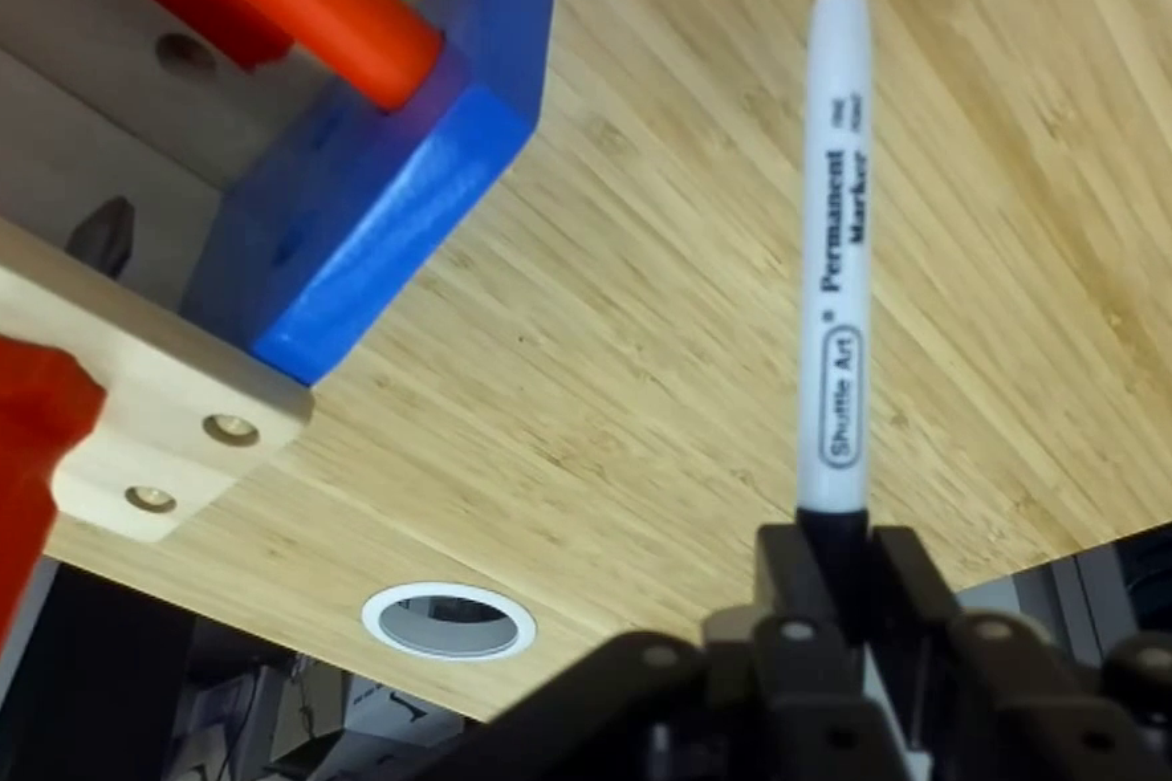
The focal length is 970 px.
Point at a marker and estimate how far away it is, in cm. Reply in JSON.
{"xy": [843, 98], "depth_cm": 15.7}
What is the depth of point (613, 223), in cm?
30.9
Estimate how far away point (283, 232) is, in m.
0.216
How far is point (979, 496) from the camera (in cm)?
43.5
